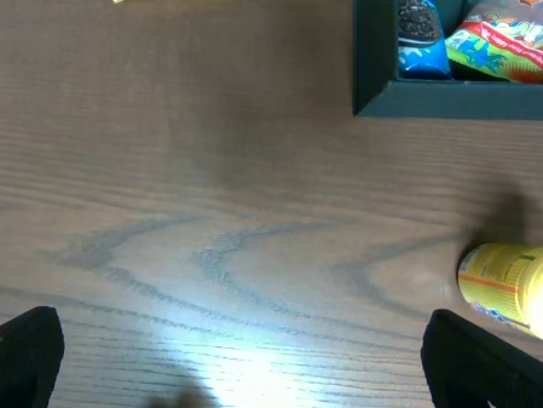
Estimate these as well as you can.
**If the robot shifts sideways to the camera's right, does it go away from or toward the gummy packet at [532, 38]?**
toward

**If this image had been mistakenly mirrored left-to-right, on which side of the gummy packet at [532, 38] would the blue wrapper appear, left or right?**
right

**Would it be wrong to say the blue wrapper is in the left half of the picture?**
yes

